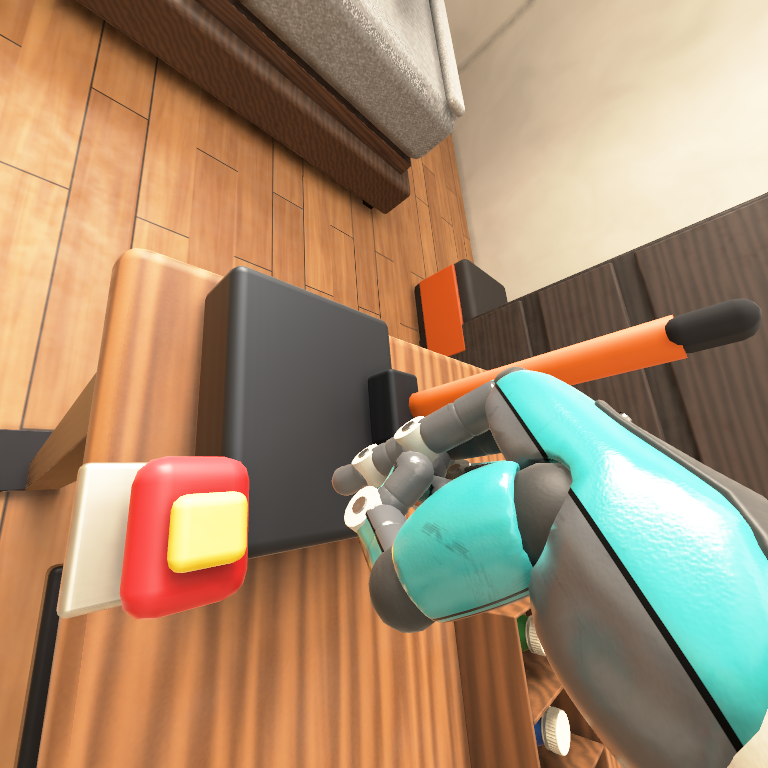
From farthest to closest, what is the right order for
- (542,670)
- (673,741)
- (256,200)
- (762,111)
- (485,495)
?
(762,111) > (256,200) > (542,670) > (485,495) > (673,741)

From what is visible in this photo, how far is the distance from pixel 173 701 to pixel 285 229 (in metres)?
1.362

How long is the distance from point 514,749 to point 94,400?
38.5 cm

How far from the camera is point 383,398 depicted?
0.786ft

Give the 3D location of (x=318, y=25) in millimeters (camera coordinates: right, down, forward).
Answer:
(-191, -1043, 1051)

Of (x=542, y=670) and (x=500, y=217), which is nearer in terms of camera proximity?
(x=542, y=670)

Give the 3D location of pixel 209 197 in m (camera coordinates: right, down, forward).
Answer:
(-0.538, -0.575, 1.113)

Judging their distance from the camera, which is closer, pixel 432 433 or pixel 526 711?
pixel 432 433

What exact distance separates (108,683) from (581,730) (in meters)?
0.438

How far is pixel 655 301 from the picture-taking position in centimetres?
108.4

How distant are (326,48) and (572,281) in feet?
3.546

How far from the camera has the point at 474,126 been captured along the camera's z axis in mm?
2668

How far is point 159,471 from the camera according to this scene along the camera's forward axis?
103 millimetres

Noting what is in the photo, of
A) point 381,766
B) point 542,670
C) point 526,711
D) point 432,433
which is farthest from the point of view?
point 542,670

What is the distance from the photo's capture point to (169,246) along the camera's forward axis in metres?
0.985

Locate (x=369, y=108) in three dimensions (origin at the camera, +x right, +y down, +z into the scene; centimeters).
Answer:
(-5.2, -98.5, 129.2)

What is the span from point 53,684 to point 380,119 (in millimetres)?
1620

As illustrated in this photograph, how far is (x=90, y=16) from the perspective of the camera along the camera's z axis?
98.8 cm

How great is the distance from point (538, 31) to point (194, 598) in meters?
3.507

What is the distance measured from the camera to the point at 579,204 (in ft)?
6.720

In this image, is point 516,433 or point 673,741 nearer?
point 673,741

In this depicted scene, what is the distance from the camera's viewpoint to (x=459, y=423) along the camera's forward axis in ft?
0.300

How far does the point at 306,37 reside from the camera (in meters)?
1.076
